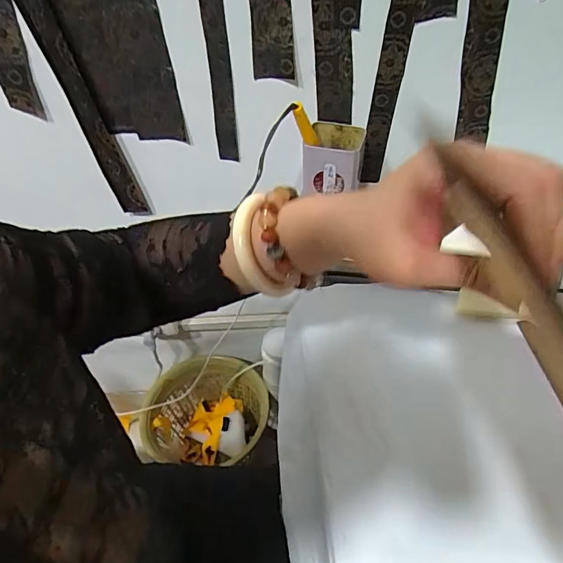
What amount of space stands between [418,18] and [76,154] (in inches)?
18.05

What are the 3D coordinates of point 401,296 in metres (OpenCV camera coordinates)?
(0.147, 0.019, 0.534)

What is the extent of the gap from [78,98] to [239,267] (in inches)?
15.26

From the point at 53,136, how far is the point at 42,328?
0.42 meters

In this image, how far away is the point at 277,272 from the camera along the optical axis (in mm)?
310

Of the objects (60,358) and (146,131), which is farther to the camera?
(146,131)

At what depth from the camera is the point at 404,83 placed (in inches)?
21.33

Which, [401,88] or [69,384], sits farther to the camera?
[401,88]

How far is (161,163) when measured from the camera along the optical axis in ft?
2.08

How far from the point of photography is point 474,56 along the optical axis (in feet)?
1.71

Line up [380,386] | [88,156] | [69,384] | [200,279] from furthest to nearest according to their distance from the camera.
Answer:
1. [88,156]
2. [380,386]
3. [200,279]
4. [69,384]

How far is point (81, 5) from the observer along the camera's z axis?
495 millimetres

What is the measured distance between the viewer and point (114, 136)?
0.60 meters

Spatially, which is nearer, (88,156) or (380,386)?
(380,386)

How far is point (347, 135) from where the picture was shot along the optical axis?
0.58 m

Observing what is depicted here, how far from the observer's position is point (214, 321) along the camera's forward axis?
91.8cm

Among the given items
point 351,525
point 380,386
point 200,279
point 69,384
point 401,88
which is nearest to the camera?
point 69,384

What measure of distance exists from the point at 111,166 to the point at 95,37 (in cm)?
16.3

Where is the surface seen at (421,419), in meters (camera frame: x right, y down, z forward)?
(0.140, 0.138, 0.431)

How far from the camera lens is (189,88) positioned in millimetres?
568

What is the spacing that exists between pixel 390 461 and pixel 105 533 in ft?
0.84

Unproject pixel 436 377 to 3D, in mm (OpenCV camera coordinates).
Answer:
(166, 103, 460)

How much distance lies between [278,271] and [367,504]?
0.24m
